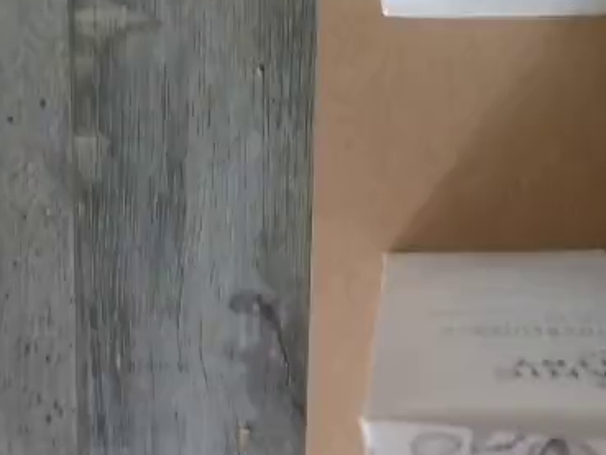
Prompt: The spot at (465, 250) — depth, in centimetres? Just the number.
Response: 29.3

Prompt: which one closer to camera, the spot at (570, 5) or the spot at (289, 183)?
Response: spot at (570, 5)

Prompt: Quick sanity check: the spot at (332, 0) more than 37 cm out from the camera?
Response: No.

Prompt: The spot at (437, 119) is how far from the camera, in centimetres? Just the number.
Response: 29.1

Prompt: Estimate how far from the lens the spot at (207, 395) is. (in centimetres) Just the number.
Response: 37.6

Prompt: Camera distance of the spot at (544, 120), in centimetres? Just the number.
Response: 28.8

